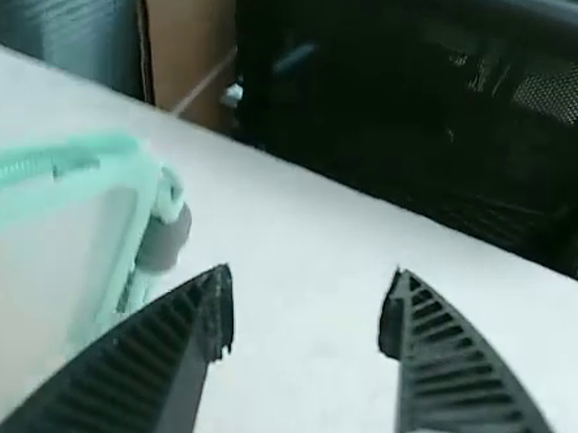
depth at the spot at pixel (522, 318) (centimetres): 42.8
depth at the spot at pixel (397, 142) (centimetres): 60.9
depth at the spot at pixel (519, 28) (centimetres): 43.1
